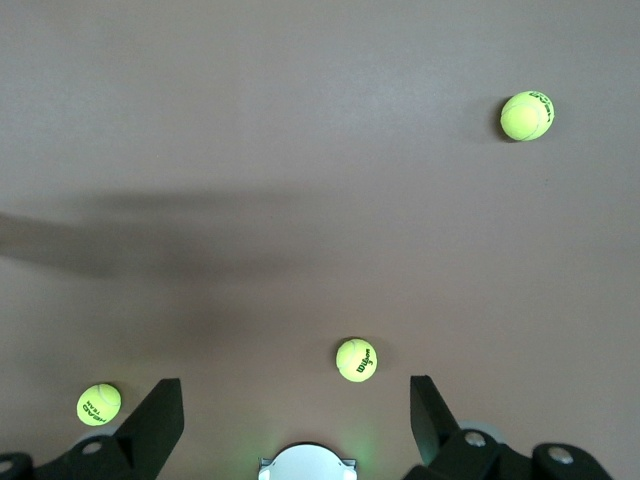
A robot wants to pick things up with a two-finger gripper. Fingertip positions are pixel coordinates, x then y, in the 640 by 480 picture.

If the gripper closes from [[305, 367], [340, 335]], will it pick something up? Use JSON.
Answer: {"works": false, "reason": "misses"}

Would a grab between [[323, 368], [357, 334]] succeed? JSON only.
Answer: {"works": false, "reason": "slips"}

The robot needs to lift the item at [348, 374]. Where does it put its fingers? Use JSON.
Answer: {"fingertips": [[330, 360], [381, 354]]}

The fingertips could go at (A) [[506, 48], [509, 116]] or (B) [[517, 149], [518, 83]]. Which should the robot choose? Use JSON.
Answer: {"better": "B", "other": "finger_hits_object"}

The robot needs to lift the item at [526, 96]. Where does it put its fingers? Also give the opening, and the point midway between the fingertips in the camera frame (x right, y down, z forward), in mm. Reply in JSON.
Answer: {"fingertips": [[522, 147], [524, 84]], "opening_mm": 85, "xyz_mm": [285, -177, 544]}

